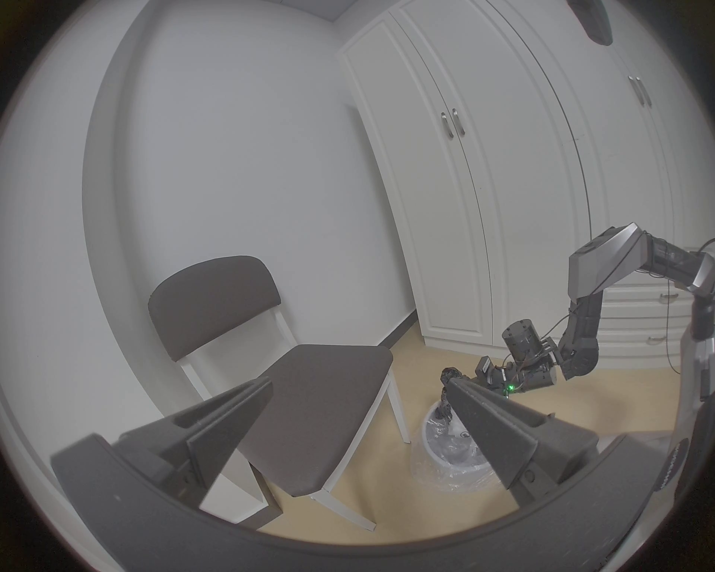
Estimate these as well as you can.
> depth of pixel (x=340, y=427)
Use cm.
29.2 centimetres
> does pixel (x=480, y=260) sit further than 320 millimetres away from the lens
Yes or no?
yes
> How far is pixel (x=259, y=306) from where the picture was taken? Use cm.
56.1 centimetres
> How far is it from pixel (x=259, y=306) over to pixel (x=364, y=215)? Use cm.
77.7 centimetres
